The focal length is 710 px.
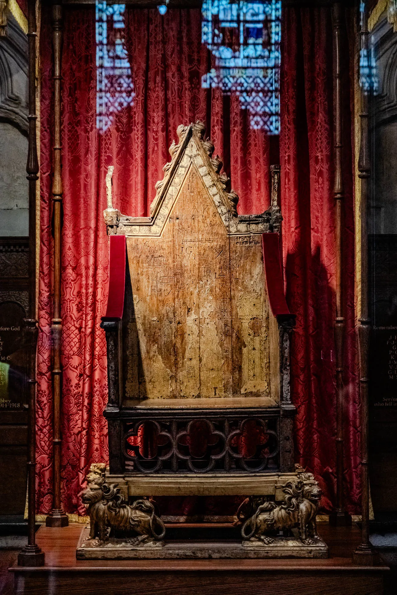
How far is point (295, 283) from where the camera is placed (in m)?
4.57

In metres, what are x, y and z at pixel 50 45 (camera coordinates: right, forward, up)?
(-0.95, 4.54, 1.61)

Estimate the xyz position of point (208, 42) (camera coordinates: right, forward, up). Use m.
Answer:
(0.06, 4.56, 1.63)

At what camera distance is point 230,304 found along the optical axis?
4324 mm

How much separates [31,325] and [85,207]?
109 cm

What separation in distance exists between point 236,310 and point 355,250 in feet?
2.94

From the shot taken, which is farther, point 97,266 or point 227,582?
point 97,266

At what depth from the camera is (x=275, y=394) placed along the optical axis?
161 inches

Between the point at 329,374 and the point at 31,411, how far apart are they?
6.18 ft

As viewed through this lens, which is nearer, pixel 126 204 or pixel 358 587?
pixel 358 587

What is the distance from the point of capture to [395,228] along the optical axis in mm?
4020

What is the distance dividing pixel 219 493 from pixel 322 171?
2120 mm

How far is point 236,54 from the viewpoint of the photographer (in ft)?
14.9

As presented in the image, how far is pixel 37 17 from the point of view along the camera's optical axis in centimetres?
434

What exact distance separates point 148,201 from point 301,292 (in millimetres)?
1150

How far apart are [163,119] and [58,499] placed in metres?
2.50

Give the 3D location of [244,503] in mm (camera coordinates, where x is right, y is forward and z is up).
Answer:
(272, 4258, -1232)

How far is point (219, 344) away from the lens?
432 centimetres

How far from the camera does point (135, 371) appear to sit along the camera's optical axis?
426 centimetres

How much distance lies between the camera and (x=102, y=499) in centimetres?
378

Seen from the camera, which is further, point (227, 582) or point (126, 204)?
point (126, 204)
